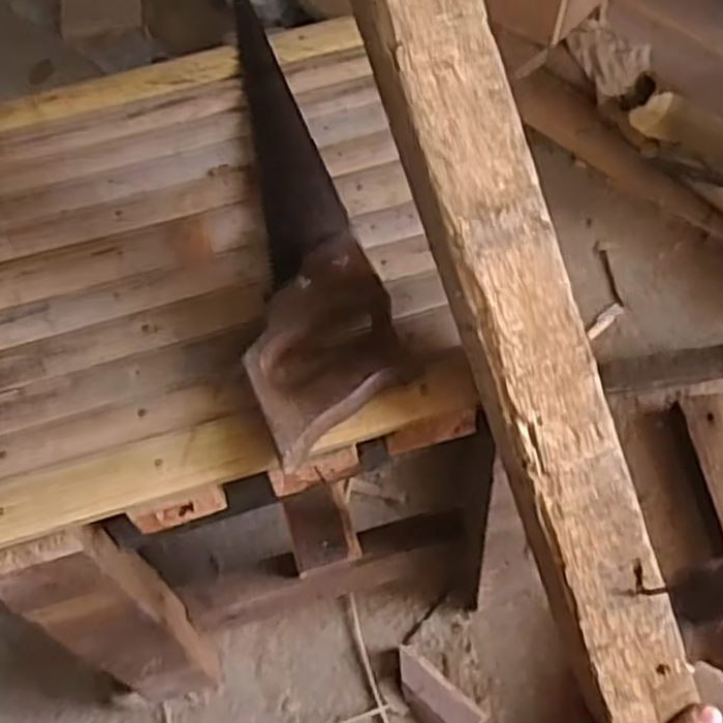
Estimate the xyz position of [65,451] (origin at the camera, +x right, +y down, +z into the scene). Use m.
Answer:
(-0.168, 0.051, 0.470)

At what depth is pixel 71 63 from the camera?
1306 mm

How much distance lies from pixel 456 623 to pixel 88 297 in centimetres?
47.8

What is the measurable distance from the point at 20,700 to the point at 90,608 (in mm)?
323

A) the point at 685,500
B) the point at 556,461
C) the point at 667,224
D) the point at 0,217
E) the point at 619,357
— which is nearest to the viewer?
the point at 556,461

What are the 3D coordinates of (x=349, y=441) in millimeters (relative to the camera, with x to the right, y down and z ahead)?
(-7, 46, 469)

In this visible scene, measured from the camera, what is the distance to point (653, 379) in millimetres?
901

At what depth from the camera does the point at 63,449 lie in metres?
0.472

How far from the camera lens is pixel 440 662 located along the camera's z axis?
0.780 m

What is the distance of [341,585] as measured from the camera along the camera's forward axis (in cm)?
75.4

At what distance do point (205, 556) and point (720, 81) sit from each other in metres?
0.885

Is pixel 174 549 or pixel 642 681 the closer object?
pixel 642 681

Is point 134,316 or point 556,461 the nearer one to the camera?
point 556,461

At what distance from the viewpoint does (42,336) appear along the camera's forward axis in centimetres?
51.9

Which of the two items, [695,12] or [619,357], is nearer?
[619,357]

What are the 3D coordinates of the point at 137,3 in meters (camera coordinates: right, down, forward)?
(-0.366, -0.588, 1.349)

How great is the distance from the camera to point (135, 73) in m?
0.654

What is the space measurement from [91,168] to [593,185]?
687 mm

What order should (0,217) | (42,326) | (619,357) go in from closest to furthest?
(42,326) < (0,217) < (619,357)

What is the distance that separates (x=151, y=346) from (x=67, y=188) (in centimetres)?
16.1

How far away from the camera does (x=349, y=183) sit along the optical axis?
566 mm

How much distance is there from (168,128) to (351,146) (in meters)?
0.142

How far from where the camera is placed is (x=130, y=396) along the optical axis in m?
0.492
